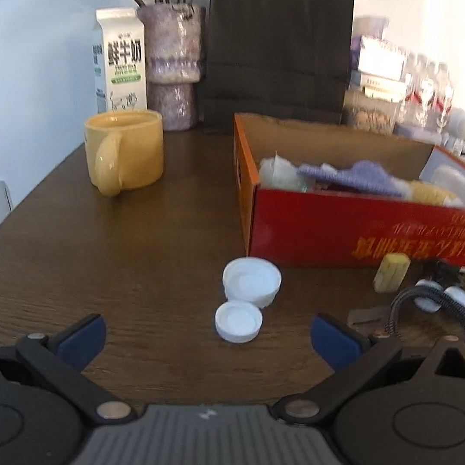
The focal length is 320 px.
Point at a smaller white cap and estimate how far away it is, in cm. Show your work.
Position in the image: (238, 320)
Edges: (214, 318), (261, 326)
Size in pixels = √((261 - 214)² + (326 - 318)²) = 48 px
True size ≈ 3.0 cm
Depth = focal length × true size / size in pixels = 320 × 3.0 / 48 = 20.0 cm
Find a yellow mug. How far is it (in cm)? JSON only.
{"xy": [124, 149], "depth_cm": 33.6}
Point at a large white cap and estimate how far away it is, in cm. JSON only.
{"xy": [251, 282], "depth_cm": 22.2}
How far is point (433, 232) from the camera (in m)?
0.233
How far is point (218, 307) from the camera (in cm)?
22.4
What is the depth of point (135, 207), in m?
0.336
